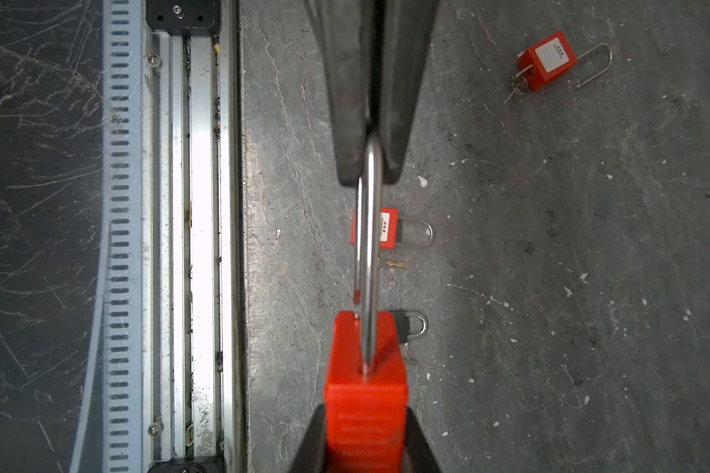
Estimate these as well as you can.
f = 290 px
### Should the hand be moved left or right to match up with the padlock at [548, 59]? Return JSON.
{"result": "right"}

### Robot, how far forward along the gripper's axis is the padlock at [548, 59] from your fingertips? Measure in centimeters. Round it. Return JSON.
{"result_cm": 30}

### Using the camera on the wrist, should the hand be nudged up or down to point right at the padlock at [548, 59]? Return JSON.
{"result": "up"}

